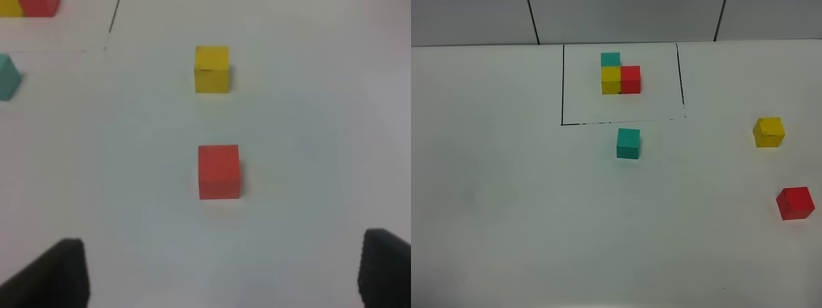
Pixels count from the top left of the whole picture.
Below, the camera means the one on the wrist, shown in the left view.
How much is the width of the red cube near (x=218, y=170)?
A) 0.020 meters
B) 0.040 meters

B) 0.040 meters

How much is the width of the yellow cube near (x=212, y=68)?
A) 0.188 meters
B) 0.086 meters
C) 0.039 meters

C) 0.039 meters

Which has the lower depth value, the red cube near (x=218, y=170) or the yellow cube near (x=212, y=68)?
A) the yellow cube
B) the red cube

B) the red cube

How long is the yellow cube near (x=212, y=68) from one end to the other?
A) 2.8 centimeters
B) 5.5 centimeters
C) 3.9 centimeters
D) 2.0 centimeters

B) 5.5 centimeters

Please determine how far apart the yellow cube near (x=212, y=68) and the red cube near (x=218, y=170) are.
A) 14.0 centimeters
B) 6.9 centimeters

A) 14.0 centimeters

